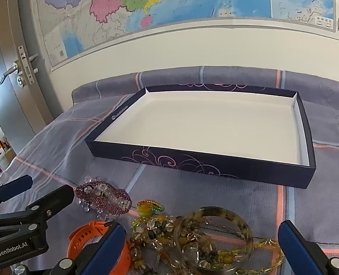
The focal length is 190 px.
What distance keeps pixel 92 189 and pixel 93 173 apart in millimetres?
59

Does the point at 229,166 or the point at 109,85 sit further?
the point at 109,85

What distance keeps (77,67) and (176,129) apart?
515 millimetres

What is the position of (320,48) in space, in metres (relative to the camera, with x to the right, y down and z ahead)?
(0.282, -0.199, 0.256)

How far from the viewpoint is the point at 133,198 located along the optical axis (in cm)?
19.4

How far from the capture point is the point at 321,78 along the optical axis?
0.279 metres

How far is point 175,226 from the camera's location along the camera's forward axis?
141mm

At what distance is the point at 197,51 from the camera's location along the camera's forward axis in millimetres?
393

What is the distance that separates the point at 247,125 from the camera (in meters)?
0.252

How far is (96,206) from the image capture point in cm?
18.1

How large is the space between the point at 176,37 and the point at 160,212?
0.378 meters

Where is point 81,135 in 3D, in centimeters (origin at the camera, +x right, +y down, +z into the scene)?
(-17.4, -1.1, 34.6)

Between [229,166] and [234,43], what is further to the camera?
[234,43]

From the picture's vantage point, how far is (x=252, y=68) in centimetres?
34.9

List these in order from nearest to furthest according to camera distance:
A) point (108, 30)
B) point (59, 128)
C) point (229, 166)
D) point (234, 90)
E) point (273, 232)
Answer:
point (273, 232)
point (229, 166)
point (234, 90)
point (59, 128)
point (108, 30)

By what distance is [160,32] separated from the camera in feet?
1.319

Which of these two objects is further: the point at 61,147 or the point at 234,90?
the point at 61,147

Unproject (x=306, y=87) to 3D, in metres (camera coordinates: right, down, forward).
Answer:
(0.263, -0.115, 0.294)

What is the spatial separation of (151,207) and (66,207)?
0.124 metres

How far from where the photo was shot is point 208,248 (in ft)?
0.401

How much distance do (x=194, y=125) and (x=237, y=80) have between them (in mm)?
169

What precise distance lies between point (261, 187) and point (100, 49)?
552 mm

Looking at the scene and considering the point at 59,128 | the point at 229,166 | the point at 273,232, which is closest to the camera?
the point at 273,232
